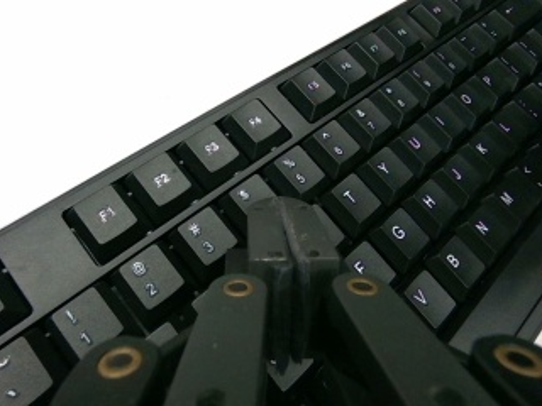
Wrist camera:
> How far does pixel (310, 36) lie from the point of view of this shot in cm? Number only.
18
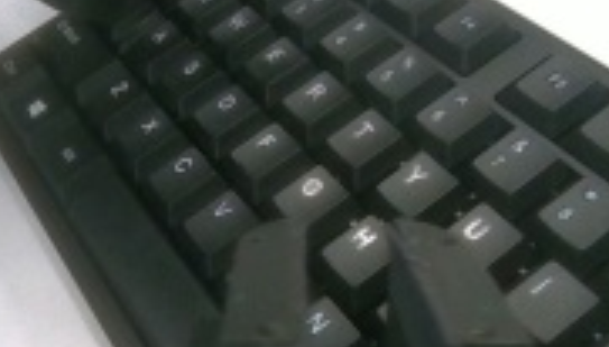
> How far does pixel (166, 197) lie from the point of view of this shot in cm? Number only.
17
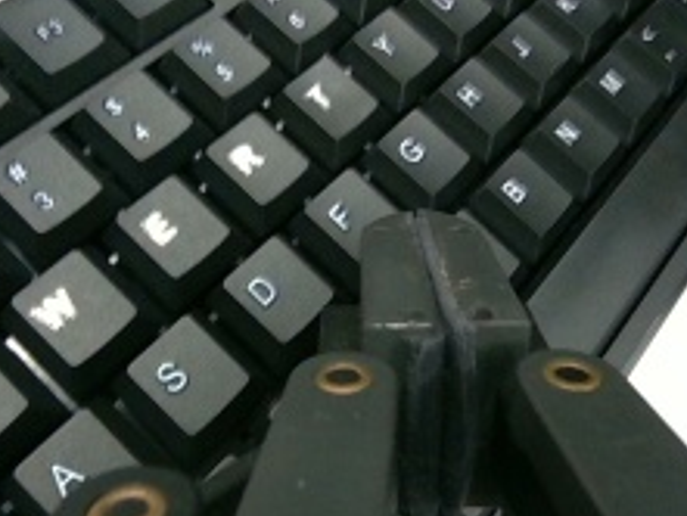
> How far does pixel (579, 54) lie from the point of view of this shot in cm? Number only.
14
